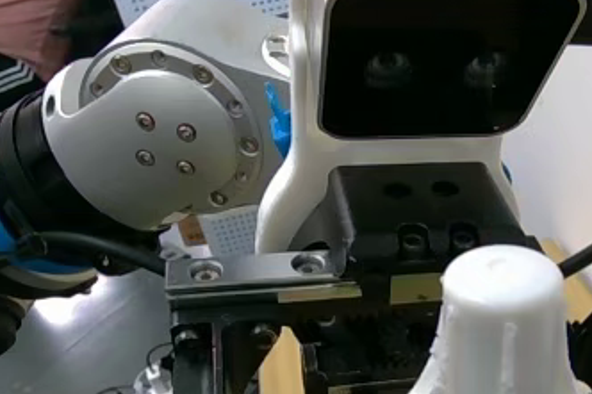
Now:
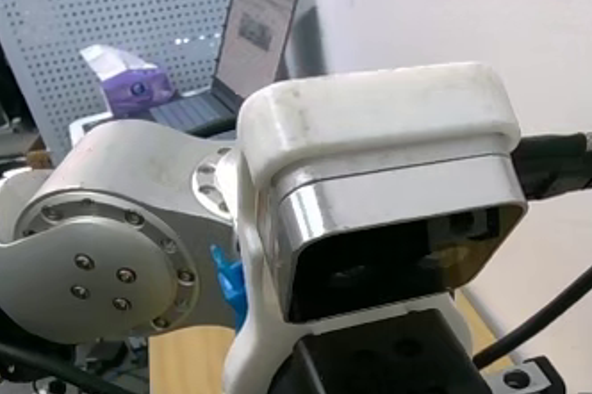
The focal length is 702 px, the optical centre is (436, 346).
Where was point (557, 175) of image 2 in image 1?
moved
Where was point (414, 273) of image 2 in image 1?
moved
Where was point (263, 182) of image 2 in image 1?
moved
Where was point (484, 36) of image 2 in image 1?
out of view
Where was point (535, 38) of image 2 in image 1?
out of view
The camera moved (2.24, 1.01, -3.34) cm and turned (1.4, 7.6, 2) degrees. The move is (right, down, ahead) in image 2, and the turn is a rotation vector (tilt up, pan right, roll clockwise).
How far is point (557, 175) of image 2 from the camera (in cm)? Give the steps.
In image 1: it moved, so can't triangulate
Depth ≈ 16.8 cm
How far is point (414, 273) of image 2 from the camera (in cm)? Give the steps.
In image 1: it moved, so can't triangulate
Depth ≈ 14.3 cm
